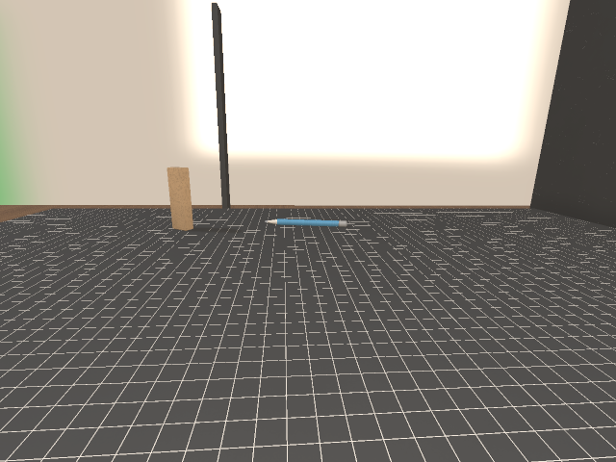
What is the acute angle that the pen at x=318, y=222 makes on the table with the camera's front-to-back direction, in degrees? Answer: 86
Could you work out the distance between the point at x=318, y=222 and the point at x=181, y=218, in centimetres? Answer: 18.2
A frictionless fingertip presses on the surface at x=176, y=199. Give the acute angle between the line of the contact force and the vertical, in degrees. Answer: 90
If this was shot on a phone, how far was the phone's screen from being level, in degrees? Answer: 75
